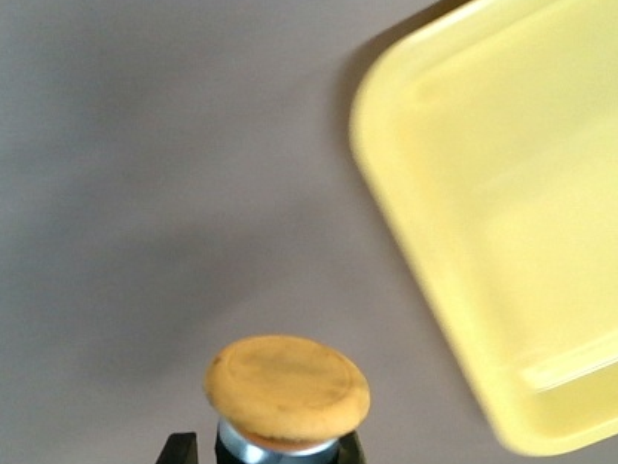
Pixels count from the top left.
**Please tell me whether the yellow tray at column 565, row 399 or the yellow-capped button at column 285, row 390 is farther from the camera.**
the yellow tray

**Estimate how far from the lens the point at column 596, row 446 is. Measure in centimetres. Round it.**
38 cm

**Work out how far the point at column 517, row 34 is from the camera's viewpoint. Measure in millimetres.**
239 mm

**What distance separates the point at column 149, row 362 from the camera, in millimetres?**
304 mm

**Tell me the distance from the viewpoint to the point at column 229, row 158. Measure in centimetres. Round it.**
25 cm

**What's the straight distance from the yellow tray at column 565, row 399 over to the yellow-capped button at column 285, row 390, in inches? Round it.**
11 in

